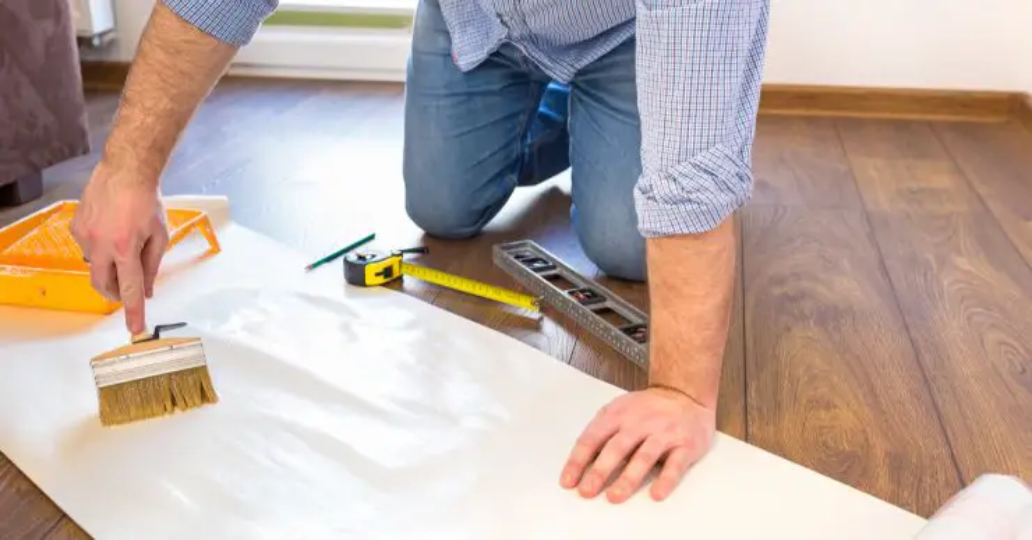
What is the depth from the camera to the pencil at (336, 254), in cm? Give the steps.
Edge pixels: (305, 270), (376, 234)
Actual size across the line of sight: about 11.8 cm
Size in the image = sqrt((376 - 305)^2 + (270 - 234)^2) = 80 px
Focal length: about 1010 px
Distance = focal length * actual size / size in the image = 1010 * 11.8 / 80 = 149.0 cm
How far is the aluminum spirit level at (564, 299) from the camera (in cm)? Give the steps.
Edge pixels: (494, 245), (648, 346)
Actual size across the line of sight: about 26.0 cm
Size in the image = sqrt((648 - 494)^2 + (346 - 245)^2) = 184 px
Distance = focal length * actual size / size in the image = 1010 * 26.0 / 184 = 142.7 cm
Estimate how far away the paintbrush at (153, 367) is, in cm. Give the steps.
Edge pixels: (95, 386), (206, 359)
Actual size across the line of sight: about 11.9 cm
Size in the image = sqrt((206 - 95)^2 + (386 - 359)^2) = 114 px
Distance = focal length * actual size / size in the image = 1010 * 11.9 / 114 = 105.4 cm
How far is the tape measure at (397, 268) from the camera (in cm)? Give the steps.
Edge pixels: (342, 269), (534, 298)
Actual size across the line of sight: about 27.5 cm
Size in the image = sqrt((534 - 342)^2 + (298 - 269)^2) = 194 px
Distance = focal length * actual size / size in the image = 1010 * 27.5 / 194 = 143.2 cm
